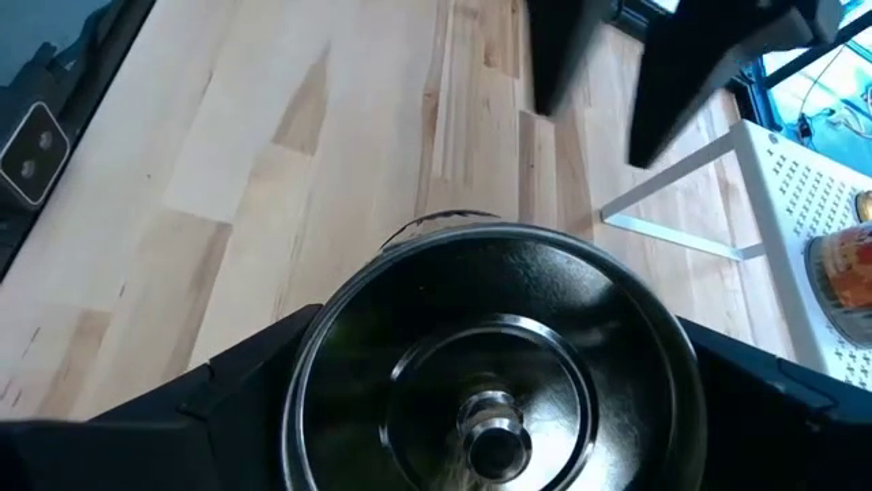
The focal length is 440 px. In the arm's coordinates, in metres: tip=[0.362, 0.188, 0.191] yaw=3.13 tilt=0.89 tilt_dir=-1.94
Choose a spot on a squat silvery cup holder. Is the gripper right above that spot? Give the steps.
Squat silvery cup holder: at (497, 360)
Spot straight below the gripper: (487, 320)
Offset right in the image ≈ -0.012 m (measured in the arm's xy plane; from this camera angle, the point appears right of the landing spot)
Offset up in the image ≈ -0.016 m
Image right, in the arm's axes = (cos(yaw), sin(yaw)) = (cos(3.13), sin(3.13)) = (-1.000, 0.012)
Image up, in the arm's axes = (-sin(yaw), cos(yaw)) = (-0.012, -1.000)
Move = offset right · image right + offset up · image up = -0.012 · (-1.000, 0.012) + (-0.016) · (-0.012, -1.000) = (0.012, 0.016) m
Target = tip + move = (0.362, 0.188) + (0.012, 0.016) = (0.374, 0.204) m
Length of the move = √(0.012² + 0.016²) = 0.02000 m
Lined up (within 0.02 m)? 0.02000 ≥ 0.02, so no
